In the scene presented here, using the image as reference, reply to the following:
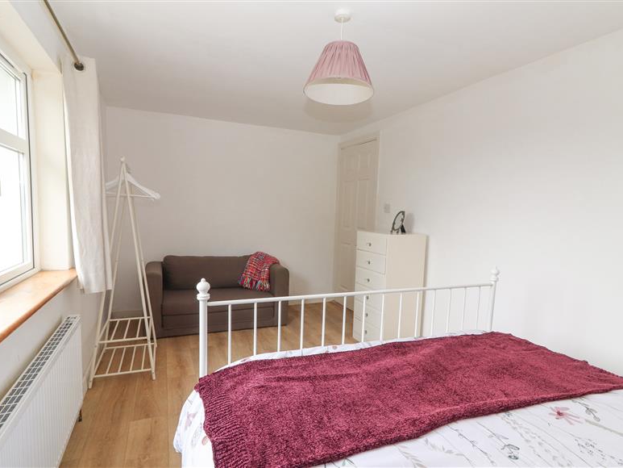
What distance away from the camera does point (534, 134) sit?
2.25 m

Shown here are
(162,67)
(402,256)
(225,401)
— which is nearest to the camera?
(225,401)

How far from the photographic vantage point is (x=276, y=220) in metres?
4.45

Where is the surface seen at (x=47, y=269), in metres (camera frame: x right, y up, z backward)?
(-1.51, -0.20, -1.96)

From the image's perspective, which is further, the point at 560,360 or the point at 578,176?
the point at 578,176

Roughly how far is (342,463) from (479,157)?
2449 millimetres

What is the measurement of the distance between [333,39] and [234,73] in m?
0.90

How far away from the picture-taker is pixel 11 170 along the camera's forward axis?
167cm

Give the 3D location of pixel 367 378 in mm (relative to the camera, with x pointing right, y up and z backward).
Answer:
(228, -587, -1388)

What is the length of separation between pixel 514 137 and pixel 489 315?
1253 mm

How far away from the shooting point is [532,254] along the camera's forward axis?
7.46 ft

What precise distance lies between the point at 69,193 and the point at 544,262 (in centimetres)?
293

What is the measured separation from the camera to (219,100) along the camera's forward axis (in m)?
3.23

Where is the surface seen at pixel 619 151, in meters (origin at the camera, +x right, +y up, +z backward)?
(1.66, 0.44, -1.81)

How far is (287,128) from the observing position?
4347 mm

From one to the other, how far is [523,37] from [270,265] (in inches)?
116

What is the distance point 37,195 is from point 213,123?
2.42m

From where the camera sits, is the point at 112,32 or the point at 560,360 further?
the point at 112,32

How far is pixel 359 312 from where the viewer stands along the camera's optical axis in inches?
132

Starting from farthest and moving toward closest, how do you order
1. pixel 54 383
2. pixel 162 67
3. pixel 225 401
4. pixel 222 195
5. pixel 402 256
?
pixel 222 195 > pixel 402 256 > pixel 162 67 > pixel 54 383 > pixel 225 401

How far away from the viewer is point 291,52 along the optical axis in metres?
2.18

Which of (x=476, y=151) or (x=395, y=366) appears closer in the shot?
(x=395, y=366)

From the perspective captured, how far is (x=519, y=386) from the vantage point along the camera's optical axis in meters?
1.38
